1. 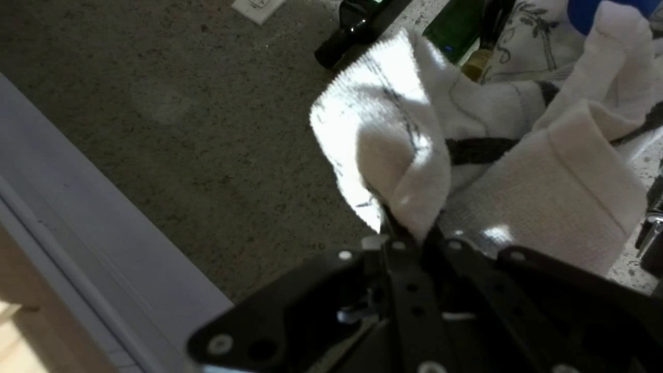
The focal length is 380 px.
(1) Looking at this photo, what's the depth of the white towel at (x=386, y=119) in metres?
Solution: Around 0.15m
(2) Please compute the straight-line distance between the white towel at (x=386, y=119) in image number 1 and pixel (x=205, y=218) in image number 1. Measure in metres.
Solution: Around 0.39m
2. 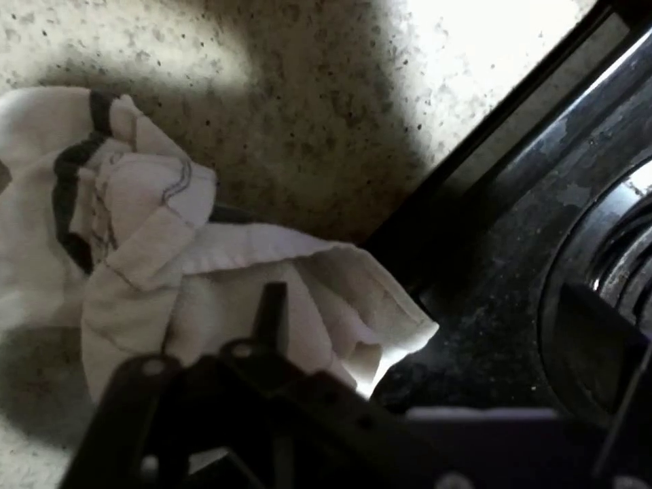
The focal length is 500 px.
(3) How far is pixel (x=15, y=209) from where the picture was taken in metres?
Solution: Around 0.25m
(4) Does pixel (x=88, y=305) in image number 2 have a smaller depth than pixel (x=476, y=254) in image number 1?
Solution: No
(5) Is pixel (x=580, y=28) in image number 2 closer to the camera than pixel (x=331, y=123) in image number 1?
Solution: No
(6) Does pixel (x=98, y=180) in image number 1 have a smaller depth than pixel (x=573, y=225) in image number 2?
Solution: No
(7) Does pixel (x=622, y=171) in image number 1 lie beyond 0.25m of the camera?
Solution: No
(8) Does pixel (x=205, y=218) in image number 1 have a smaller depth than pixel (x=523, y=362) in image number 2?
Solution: No
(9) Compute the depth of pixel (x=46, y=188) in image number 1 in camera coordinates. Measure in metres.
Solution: Around 0.52m
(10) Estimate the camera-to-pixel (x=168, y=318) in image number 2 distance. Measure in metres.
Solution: Around 0.22m
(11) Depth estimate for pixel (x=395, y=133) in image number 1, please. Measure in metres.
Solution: Around 0.15m
